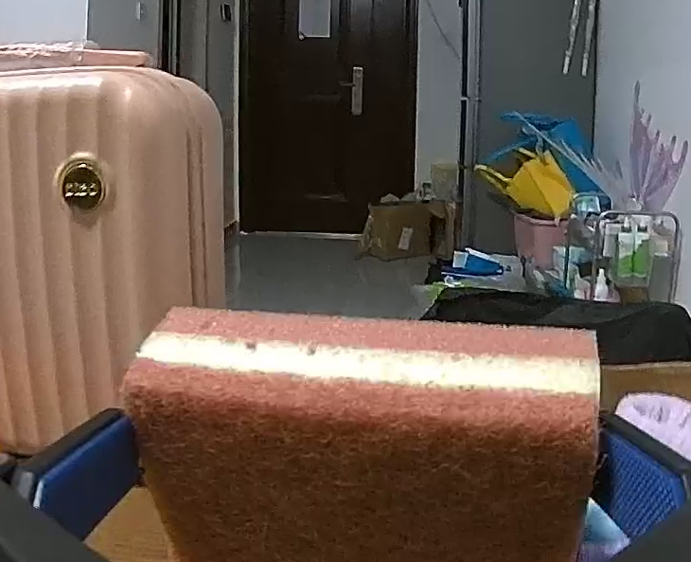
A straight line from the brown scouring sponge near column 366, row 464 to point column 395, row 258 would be 13 feet long.
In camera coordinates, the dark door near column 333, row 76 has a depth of 15 feet.
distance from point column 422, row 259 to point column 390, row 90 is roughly 4 feet
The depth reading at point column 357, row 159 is 15 feet.
